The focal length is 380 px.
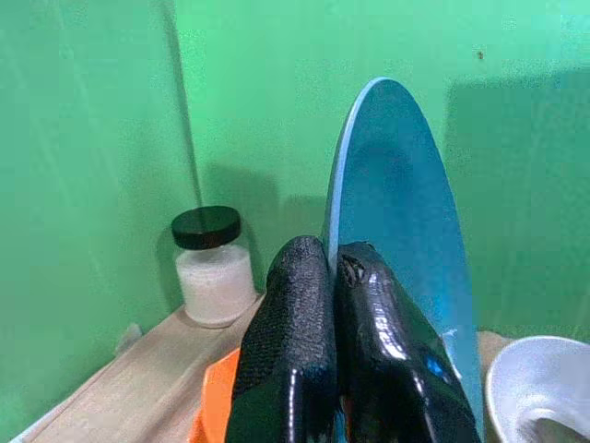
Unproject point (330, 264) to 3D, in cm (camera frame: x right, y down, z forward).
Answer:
(0.7, 0.9, 8.5)

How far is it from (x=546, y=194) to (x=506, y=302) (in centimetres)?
15.0

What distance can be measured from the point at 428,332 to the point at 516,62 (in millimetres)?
426

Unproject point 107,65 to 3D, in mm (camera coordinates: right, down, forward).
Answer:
(-242, -199, 470)

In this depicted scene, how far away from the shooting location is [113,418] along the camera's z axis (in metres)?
0.43

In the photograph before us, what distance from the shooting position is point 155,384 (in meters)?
0.47

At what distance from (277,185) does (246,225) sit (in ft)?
0.30

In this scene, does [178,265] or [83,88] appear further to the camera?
[178,265]

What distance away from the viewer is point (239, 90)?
52.8 cm

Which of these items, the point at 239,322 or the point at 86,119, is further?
the point at 239,322

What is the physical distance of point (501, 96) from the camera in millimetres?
405

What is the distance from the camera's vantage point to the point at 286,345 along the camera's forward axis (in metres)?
0.06

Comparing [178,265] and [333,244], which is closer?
[333,244]

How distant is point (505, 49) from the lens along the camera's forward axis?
1.273 ft

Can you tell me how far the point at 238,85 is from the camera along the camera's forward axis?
1.725 ft

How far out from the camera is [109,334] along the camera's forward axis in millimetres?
499

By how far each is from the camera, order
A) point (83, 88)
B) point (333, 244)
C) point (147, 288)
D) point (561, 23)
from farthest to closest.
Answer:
point (147, 288) > point (83, 88) > point (561, 23) > point (333, 244)

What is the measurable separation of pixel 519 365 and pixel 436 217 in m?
0.29

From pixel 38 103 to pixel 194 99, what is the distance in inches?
8.23

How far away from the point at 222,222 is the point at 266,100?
18.2 cm

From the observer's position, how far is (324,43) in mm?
458

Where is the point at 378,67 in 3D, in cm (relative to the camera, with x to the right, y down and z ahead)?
(9.5, -18.4, 44.3)

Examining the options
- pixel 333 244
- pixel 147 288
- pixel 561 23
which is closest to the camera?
pixel 333 244
